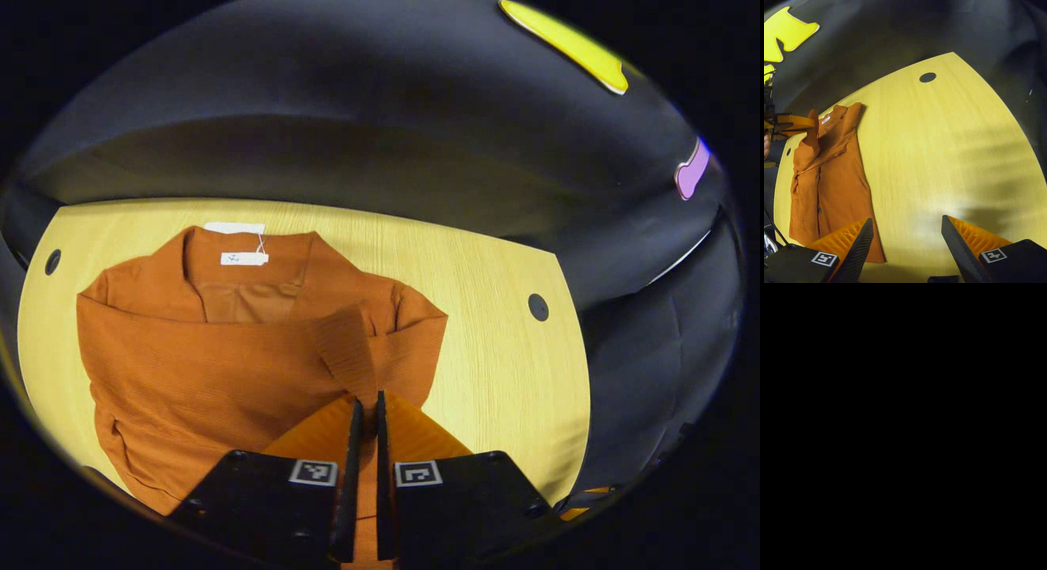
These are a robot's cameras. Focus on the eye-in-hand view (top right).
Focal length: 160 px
**Question:** Is the surface at (862, 83) more in the foreground than the surface at (806, 242)? Return a boolean.
**Answer:** false

**Question:** I'd like to know which is nearer the camera: the surface at (984, 218) or the surface at (961, 150).
**Answer:** surface at (984, 218)

**Question:** Distance of the surface at (981, 191) from the lens, in metres? Leave out the unit.
**Answer:** 0.208

**Question:** Which is at a greater distance from the camera, the surface at (875, 224) or the surface at (878, 181)?
**Answer:** surface at (878, 181)

**Question:** Taking depth into account, what's the distance between the surface at (878, 181) and the surface at (862, 83), in metres? Leave out the unit.
**Answer:** 0.470

**Question:** Find the distance between the surface at (875, 224) and the surface at (961, 150). (Unit: metres) Leave out the unit.
**Answer:** 0.236

